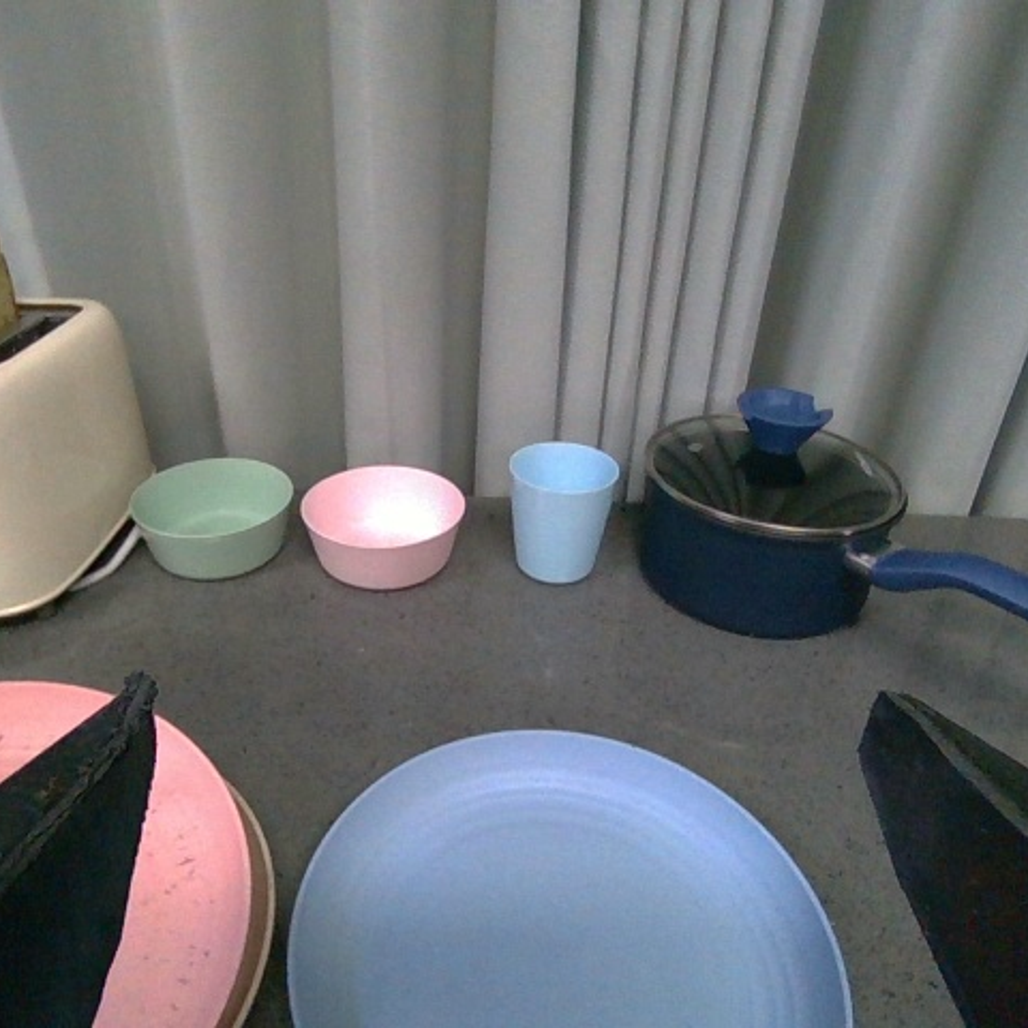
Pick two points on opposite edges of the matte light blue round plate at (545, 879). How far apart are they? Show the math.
Actual size ≈ 21.3 cm
Edges: (305, 879), (804, 879)
Apparent size = 804 − 305 = 499 px
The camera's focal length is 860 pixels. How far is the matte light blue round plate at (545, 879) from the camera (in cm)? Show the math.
Distance from the camera = focal length × actual size ÷ apparent size = 860 × 21.3 ÷ 499 = 36.7 cm
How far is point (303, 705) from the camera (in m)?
0.487
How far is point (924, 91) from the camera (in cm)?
52.8
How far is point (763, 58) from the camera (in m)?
0.519
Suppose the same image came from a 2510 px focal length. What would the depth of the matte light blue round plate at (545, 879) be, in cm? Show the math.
Distance from the camera = focal length × actual size ÷ apparent size = 2510 × 21.3 ÷ 499 = 107.1 cm
